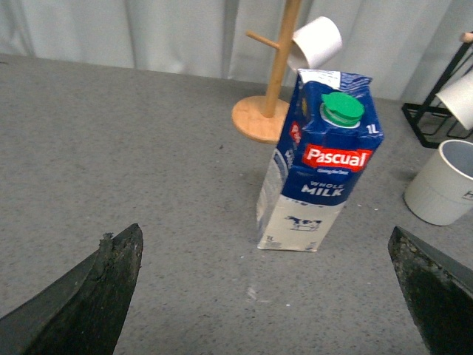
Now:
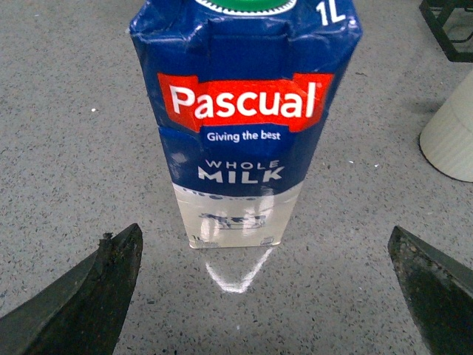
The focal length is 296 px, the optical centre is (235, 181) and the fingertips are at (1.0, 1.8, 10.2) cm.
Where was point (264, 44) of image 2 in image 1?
[348, 137]
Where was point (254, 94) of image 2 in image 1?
[340, 155]
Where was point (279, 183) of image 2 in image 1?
[338, 198]
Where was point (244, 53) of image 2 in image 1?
[340, 140]
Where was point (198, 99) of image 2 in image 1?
[319, 154]
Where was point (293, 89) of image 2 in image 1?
[356, 154]
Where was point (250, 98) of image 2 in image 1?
[338, 156]
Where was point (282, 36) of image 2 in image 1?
[355, 135]
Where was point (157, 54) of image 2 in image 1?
[311, 137]
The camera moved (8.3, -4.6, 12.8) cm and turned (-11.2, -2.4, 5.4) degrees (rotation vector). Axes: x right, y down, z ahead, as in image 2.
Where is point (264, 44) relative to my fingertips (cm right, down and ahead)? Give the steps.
In image 1: (348, 137)
Lens distortion: small
Corrected for the turn = (348, 137) rotated by (11.2, 2.4, -5.4) degrees = (361, 62)
Shift in x = 361 − 264 = 97 px
Pixels from centre = 361 − 235 = 126 px
Depth = (focal length × move right − pixels from centre × move ahead) ÷ shift = (296 × 8.3 − 126 × 12.8) ÷ 97 = (2456.8 − 1612.8) ÷ 97 = 844 ÷ 97 = 8.7 cm
Right of the camera = (x − centre x) × depth ÷ focal length = (264 − 235) × 8.7 ÷ 296 = 0.9 cm
Down from the camera = (y − centre y) × depth ÷ focal length = (44 − 181) × 8.7 ÷ 296 = -4.0 cm
Offset = (right, down, depth) − fingertips = (0.9, -4.0, 8.7) − (1.0, 1.8, 10.2) = (-0.1, -5.8, -1.5) cm
Would the fingertips close on that exact spot? no
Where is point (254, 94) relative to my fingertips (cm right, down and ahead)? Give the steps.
In image 1: (340, 155)
Lens distortion: small
Corrected for the turn = (340, 155) rotated by (11.2, 2.4, -5.4) degrees = (353, 83)
Shift in x = 353 − 254 = 99 px
Pixels from centre = 353 − 235 = 118 px
Depth = (focal length × move right − pixels from centre × move ahead) ÷ shift = (296 × 8.3 − 118 × 12.8) ÷ 99 = (2456.8 − 1510.4) ÷ 99 = 946.4 ÷ 99 = 9.6 cm
Right of the camera = (x − centre x) × depth ÷ focal length = (254 − 235) × 9.6 ÷ 296 = 0.6 cm
Down from the camera = (y − centre y) × depth ÷ focal length = (94 − 181) × 9.6 ÷ 296 = -2.8 cm
Offset = (right, down, depth) − fingertips = (0.6, -2.8, 9.6) − (1.0, 1.8, 10.2) = (-0.4, -4.6, -0.6) cm
Would the fingertips close on that exact spot? no
